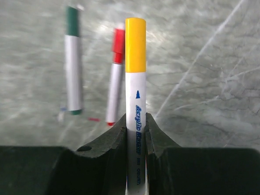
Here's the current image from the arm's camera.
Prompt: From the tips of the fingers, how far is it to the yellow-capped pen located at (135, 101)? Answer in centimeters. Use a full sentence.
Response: Right now, the yellow-capped pen located at (135, 101) is 4.6 centimetres from the gripper tips.

